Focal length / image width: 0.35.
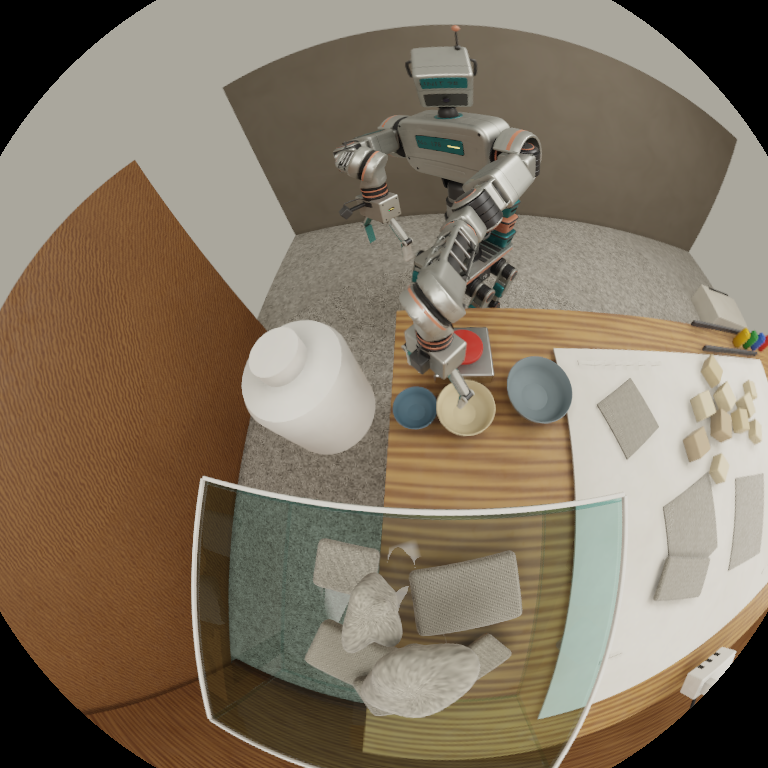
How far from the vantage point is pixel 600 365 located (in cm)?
60.8

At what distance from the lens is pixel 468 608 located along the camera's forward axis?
378mm

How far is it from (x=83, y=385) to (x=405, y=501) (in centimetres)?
121.8

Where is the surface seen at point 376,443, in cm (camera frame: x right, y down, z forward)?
(-4.1, 32.2, 143.4)

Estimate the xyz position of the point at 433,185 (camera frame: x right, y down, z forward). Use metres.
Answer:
(0.461, -1.847, 2.003)

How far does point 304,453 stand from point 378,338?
85.6cm

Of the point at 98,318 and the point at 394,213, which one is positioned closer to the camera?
the point at 394,213

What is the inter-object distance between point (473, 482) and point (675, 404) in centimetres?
73.8

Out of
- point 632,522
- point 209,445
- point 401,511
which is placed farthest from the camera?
point 209,445

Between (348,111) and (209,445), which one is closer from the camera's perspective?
(209,445)

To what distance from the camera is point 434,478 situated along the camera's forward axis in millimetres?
600

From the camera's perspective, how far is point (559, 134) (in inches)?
48.03

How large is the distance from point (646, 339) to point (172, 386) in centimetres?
200.8

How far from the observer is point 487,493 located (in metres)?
0.56

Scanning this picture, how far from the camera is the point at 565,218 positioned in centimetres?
199.5

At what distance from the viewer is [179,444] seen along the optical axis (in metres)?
1.06

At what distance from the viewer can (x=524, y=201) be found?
196.6 centimetres

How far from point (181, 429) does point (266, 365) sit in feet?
3.47

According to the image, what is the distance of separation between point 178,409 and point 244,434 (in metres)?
0.57

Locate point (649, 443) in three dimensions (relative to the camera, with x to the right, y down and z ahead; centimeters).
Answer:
(74.3, 16.6, 47.7)

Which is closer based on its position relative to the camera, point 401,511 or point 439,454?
point 401,511

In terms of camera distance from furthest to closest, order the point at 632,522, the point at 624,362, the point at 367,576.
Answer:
the point at 624,362
the point at 632,522
the point at 367,576

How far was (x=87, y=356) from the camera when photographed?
57.2cm
